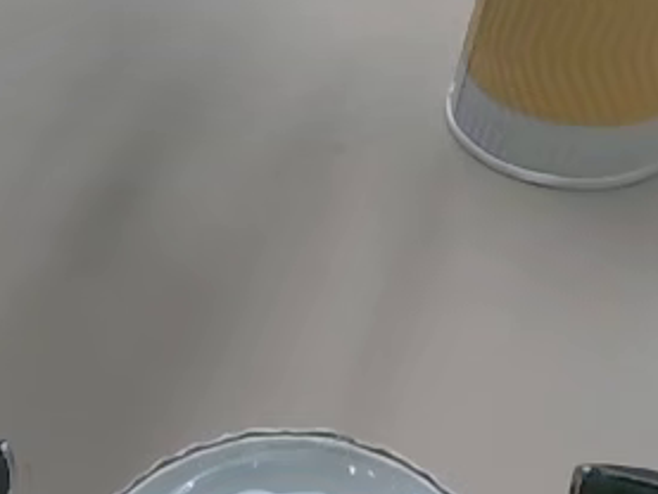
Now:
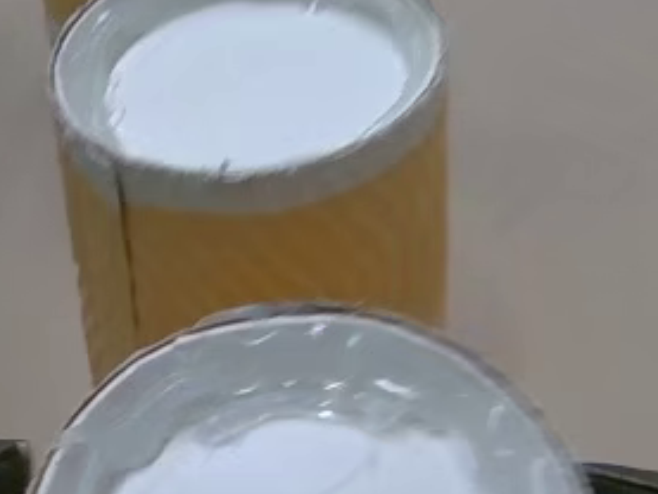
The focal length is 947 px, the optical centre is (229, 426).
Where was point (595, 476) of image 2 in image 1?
on the gripper
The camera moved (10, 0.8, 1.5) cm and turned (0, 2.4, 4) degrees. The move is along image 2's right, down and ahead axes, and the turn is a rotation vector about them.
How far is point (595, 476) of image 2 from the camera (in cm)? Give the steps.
In image 1: it moves with the camera, so can't triangulate
Estimated depth ≈ 9.8 cm
